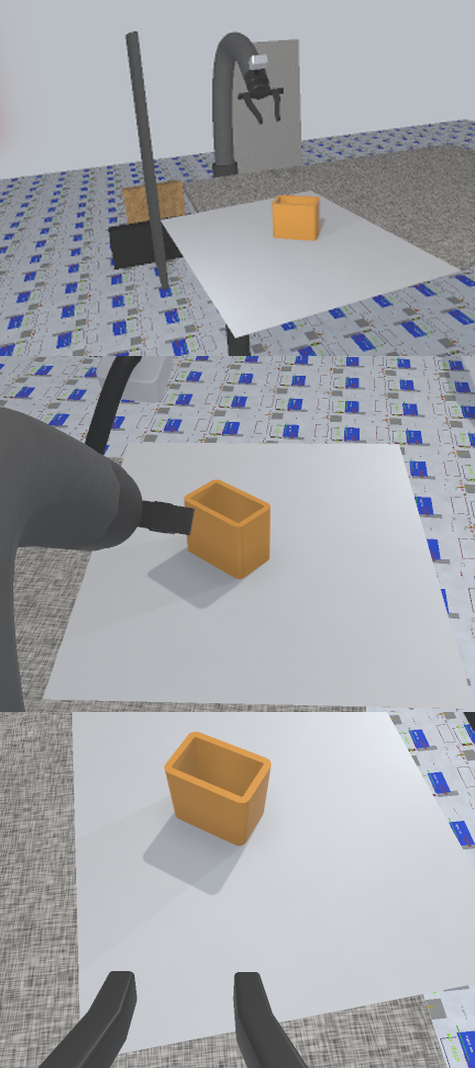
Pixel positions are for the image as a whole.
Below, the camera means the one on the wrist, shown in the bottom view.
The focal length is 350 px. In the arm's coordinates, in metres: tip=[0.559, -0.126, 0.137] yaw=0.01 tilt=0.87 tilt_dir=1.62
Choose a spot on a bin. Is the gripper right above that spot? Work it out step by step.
Bin: at (222, 772)
Where the gripper would land, going straight down: (210, 1020)
Gap right in the image: about 0.014 m
Gap up in the image: about 0.268 m
Image right, in the arm's axes = (cos(yaw), sin(yaw)) = (cos(0.01), sin(0.01)) = (1.000, 0.010)
Image up, in the arm's axes = (-sin(yaw), cos(yaw)) = (-0.010, 1.000)
Move = gap right * image right + gap up * image up = 0.014 * (1.000, 0.010) + 0.268 * (-0.010, 1.000) = (0.011, 0.268) m
Target = tip + move = (0.559, -0.126) + (0.011, 0.268) = (0.570, 0.142) m
Distance to move = sqrt(0.011^2 + 0.268^2) = 0.268 m
Lined up (within 0.02 m)? 0.268 >= 0.02, so no
